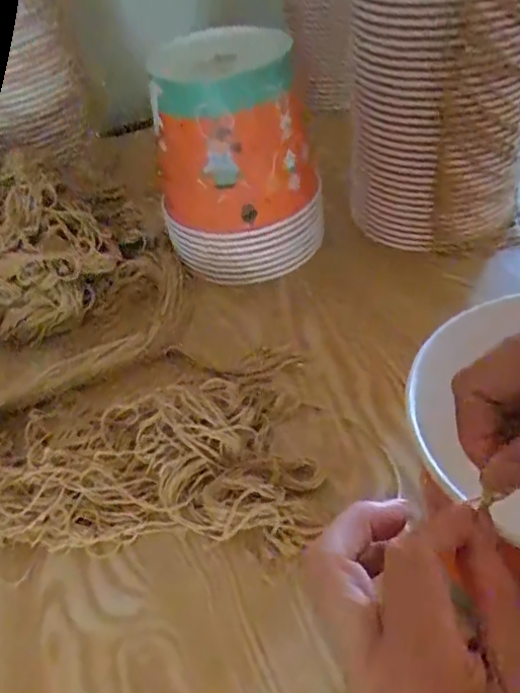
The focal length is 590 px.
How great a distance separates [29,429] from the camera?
1.517 feet

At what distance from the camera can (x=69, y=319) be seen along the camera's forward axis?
565 millimetres

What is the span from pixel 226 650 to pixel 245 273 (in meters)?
0.353

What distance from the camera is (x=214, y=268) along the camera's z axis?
593 mm

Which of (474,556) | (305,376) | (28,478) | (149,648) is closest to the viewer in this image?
(474,556)

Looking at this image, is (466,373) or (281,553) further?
(281,553)

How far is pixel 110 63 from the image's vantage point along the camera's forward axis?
0.724 meters

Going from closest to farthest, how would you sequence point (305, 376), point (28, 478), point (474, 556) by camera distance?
1. point (474, 556)
2. point (28, 478)
3. point (305, 376)

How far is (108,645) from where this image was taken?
0.346 m

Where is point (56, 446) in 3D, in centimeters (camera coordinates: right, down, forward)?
(-15.5, 7.6, 44.2)

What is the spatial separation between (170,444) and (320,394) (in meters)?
0.126

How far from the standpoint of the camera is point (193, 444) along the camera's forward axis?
42.1 cm

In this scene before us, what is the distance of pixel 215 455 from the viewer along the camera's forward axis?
0.420 meters

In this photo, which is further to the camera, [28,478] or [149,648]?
[28,478]

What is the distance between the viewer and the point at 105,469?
423 mm

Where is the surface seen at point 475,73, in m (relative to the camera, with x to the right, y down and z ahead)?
(0.167, -0.211, 0.460)

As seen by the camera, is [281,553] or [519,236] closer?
[281,553]

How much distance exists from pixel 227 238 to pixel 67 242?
0.497 ft

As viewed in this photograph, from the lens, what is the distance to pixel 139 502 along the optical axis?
0.411 m

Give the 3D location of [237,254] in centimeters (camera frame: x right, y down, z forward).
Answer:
(-2.2, -8.9, 57.0)

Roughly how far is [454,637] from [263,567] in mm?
178

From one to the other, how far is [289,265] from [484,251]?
0.188m

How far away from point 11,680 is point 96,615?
0.056 metres
